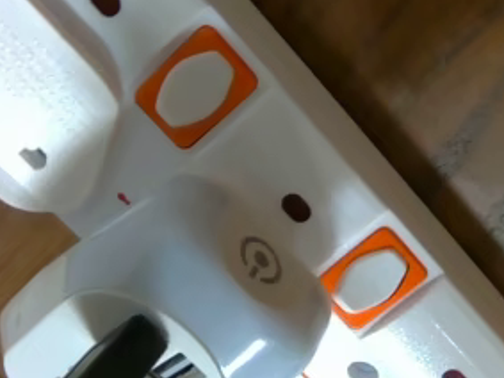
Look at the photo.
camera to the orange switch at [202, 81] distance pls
11.5 centimeters
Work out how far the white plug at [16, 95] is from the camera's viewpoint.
12.1 centimeters
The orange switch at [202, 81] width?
1.6 centimeters
